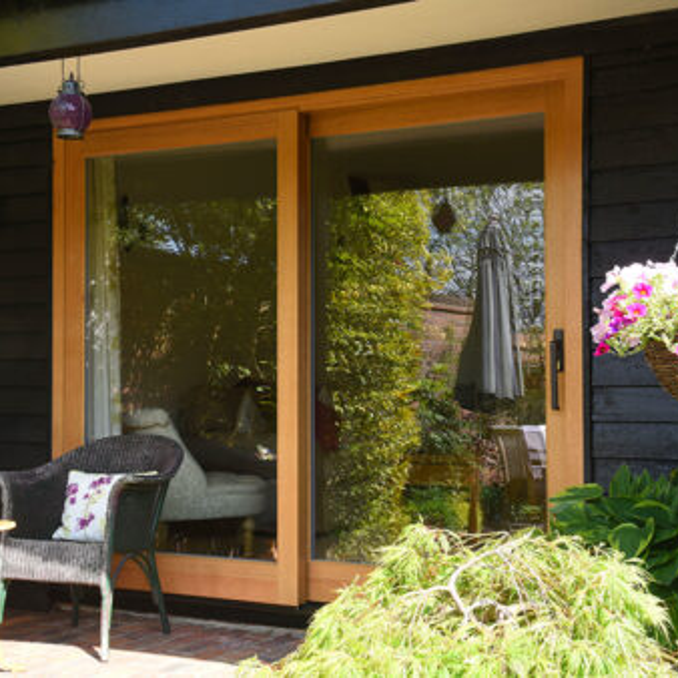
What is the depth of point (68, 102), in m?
3.74
